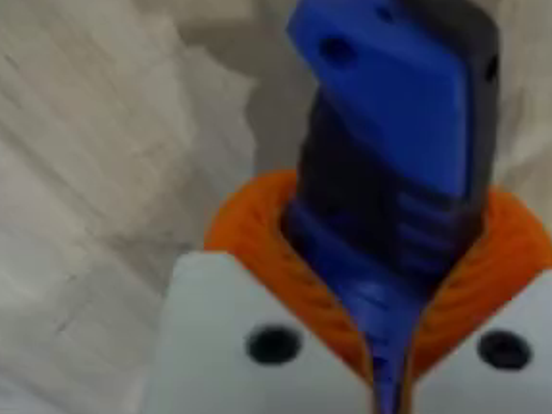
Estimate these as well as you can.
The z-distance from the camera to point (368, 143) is 16 cm.
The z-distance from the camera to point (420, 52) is 14 cm.
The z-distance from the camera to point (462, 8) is 15 cm.
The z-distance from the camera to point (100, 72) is 21 cm.
